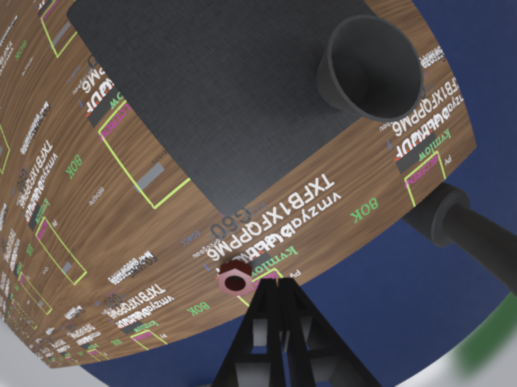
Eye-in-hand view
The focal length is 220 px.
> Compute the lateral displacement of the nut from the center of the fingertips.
Left: 1.4 in
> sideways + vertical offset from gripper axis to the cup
Right: 4.2 in, then up: 5.3 in
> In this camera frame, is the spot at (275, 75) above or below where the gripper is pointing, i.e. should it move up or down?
Up
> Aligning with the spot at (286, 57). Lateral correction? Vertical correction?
Right: 0.9 in, then up: 5.6 in
